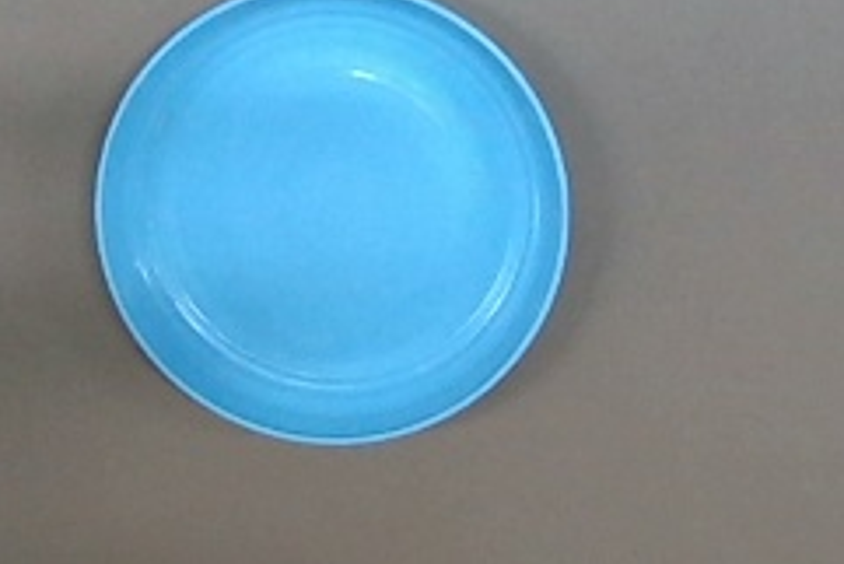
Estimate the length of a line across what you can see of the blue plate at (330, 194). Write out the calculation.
Real span ~ 19.6 cm
Opposite edges: (96, 211), (565, 211)
Span in the image = 565 - 96 = 469 px
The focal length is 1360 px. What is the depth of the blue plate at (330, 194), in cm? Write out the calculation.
Depth = focal length * real span / span in the image = 1360 * 19.6 / 469 = 56.8 cm
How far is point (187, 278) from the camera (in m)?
0.584
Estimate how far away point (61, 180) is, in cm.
59.0
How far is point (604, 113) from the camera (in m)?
0.578
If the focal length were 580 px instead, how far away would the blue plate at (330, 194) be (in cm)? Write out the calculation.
Depth = focal length * real span / span in the image = 580 * 19.6 / 469 = 24.2 cm
